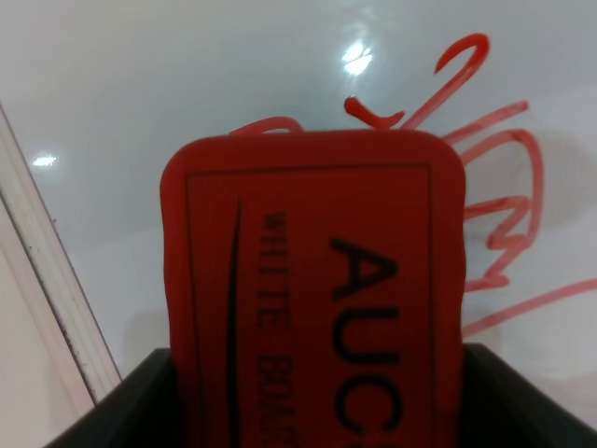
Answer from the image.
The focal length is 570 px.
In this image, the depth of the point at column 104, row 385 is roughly 7 inches.
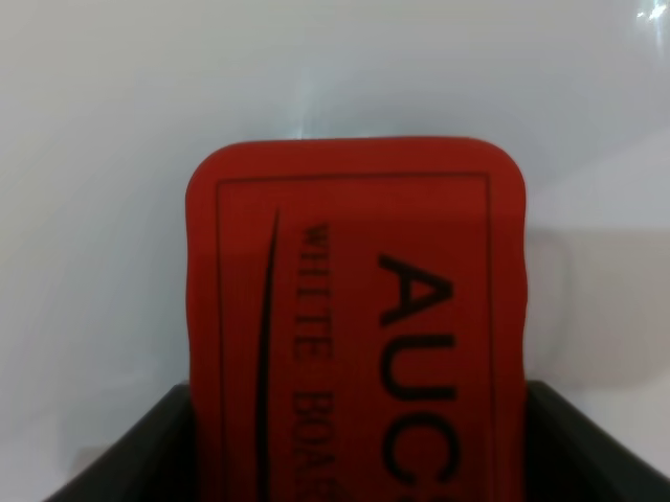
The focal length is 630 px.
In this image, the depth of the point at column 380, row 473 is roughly 4 inches.
